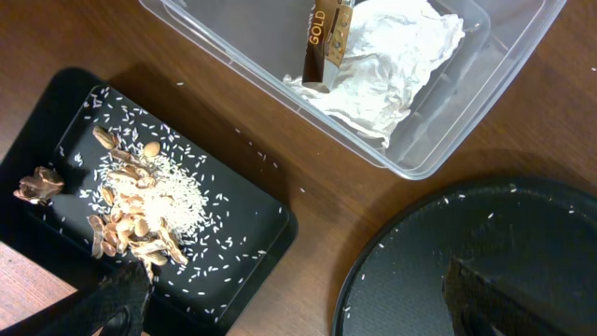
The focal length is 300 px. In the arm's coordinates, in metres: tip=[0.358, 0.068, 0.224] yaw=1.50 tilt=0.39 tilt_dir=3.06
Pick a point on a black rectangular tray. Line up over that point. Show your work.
Black rectangular tray: at (47, 231)
Where the gripper would land: (296, 184)
Offset right in the image ≈ -0.272 m
Offset up in the image ≈ -0.055 m
Image right, in the arm's axes = (cos(yaw), sin(yaw)) = (cos(1.50), sin(1.50)) = (0.071, 0.997)
Image up, in the arm's axes = (-sin(yaw), cos(yaw)) = (-0.997, 0.071)
Move = offset right × image right + offset up × image up = -0.272 × (0.071, 0.997) + (-0.055) × (-0.997, 0.071) = (0.036, -0.275) m
Goal = tip + move = (0.358, 0.068) + (0.036, -0.275) = (0.394, -0.207) m
Distance to move = √(0.036² + (-0.275)²) = 0.277 m
Lined up to begin with (within 0.02 m)? 0.277 ≥ 0.02, so no
